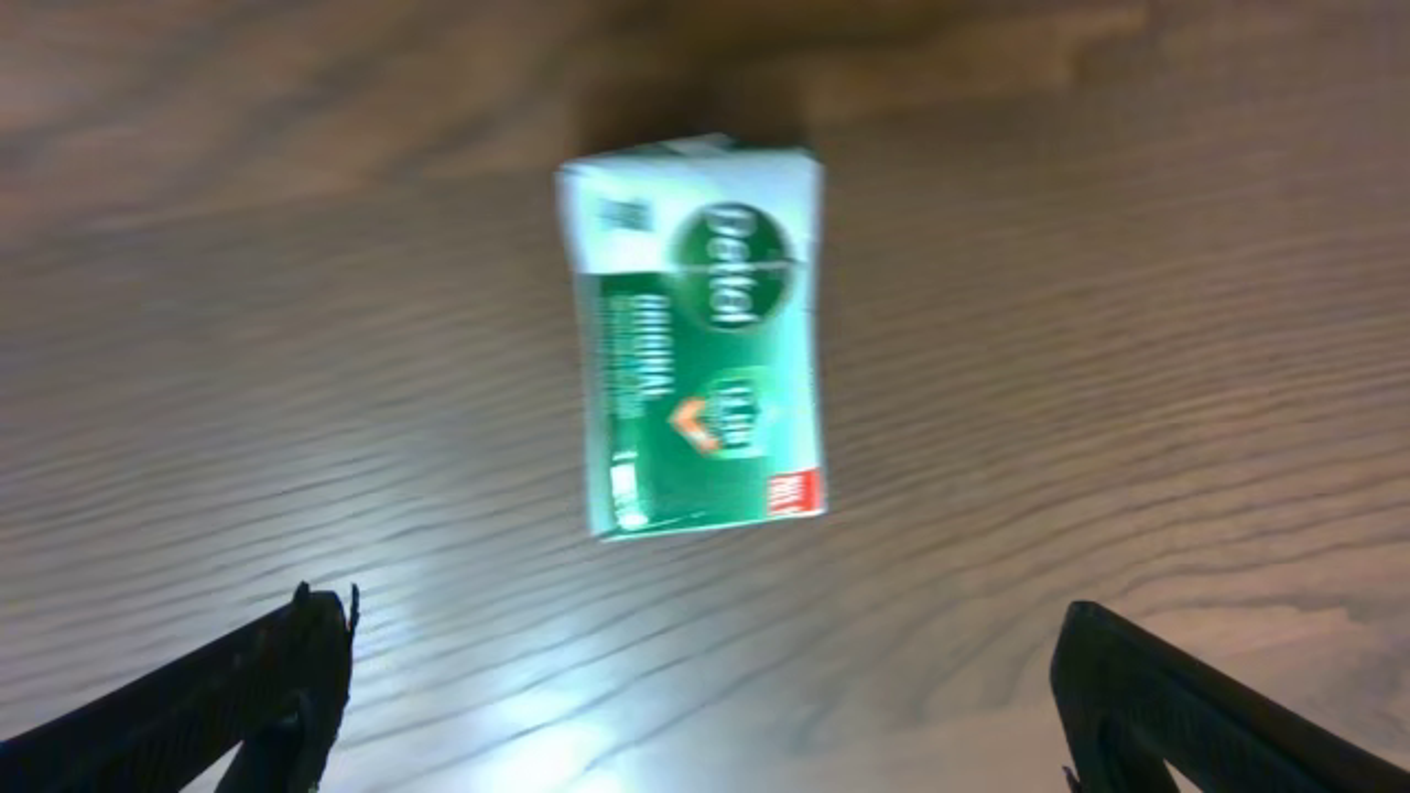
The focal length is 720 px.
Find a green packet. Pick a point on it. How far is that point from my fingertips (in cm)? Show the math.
Where the fingertips would meet: pixel (696, 655), depth ≈ 9.5 cm
Green packet: pixel (688, 210), depth ≈ 15.3 cm
Ahead = object depth − fingertip depth = 15.3 − 9.5 = 5.8 cm
Right of the fingertips ≈ -0.2 cm
Down from the fingertips ≈ -7.4 cm
Distance = √(ahead² + right² + down²) = √(5.8² + (-0.2)² + (-7.4)²) = 9.4 cm
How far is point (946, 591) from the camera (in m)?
0.209
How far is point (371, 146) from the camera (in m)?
0.169
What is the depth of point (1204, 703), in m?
0.070
